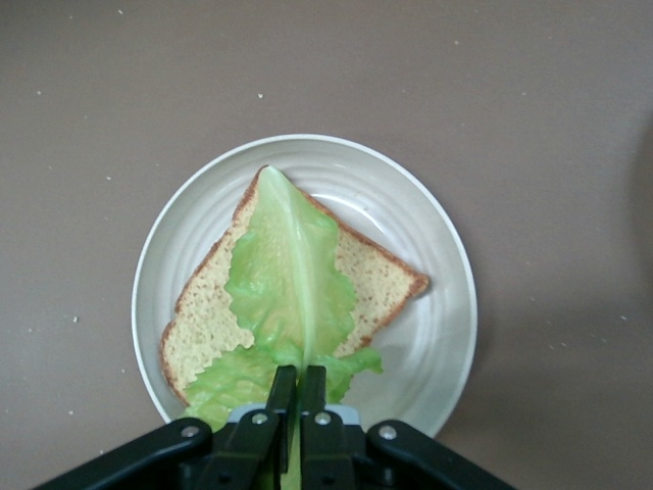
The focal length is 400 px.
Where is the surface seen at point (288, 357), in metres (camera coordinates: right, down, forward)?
(-0.016, 0.043, 0.153)

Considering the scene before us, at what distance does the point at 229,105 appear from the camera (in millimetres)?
267

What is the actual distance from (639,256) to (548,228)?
47 millimetres

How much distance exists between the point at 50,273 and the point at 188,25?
205 millimetres

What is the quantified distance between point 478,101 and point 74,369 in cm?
31.9

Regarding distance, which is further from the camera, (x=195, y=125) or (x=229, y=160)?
(x=195, y=125)

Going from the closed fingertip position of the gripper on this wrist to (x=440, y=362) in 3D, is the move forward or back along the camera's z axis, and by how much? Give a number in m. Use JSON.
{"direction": "forward", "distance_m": 0.048}

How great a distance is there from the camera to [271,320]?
0.16 m

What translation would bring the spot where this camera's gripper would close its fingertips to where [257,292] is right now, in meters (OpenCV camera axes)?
(-0.018, -0.041, -0.003)

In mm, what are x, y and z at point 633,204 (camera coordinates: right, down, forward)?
(163, -23, 210)

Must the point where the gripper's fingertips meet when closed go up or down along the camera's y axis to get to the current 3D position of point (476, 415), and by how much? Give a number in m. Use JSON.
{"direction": "down", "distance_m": 0.035}

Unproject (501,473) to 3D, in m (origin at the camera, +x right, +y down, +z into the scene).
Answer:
(0.094, 0.124, 0.214)

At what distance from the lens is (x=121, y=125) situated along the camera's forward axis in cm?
28.4

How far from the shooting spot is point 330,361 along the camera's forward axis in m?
0.15

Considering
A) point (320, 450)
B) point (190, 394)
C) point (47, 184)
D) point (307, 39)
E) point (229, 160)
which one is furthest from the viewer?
point (47, 184)

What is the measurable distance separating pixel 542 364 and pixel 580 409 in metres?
0.03

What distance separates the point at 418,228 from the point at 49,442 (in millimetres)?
291

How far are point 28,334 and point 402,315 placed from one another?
0.27 metres

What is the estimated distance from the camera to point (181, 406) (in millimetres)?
223

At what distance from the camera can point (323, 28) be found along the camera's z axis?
0.26 m

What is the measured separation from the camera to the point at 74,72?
29.6 centimetres

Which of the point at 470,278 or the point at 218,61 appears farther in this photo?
the point at 218,61

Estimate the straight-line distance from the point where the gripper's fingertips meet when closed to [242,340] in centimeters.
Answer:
6.2

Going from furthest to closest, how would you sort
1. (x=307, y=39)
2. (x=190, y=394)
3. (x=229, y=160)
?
(x=307, y=39), (x=229, y=160), (x=190, y=394)

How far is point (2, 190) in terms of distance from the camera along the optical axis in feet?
0.99

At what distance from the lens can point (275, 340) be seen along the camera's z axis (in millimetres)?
155

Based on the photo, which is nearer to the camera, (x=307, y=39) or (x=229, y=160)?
(x=229, y=160)
